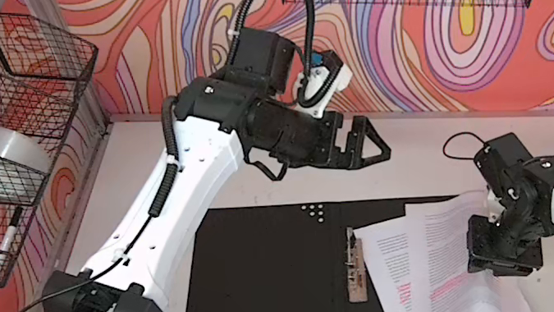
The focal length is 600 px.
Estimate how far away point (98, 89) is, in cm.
121.7
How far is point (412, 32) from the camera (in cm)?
113.9
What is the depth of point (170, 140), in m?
0.550
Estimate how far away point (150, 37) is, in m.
1.133
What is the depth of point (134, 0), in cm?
107.6
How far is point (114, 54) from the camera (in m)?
1.156
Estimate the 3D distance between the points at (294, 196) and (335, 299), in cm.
22.3
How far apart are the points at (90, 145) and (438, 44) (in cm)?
73.7
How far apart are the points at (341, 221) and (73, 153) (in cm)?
55.7
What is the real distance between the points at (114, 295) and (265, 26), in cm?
72.8
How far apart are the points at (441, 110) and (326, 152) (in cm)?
60.9
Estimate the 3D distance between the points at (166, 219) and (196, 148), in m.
0.078
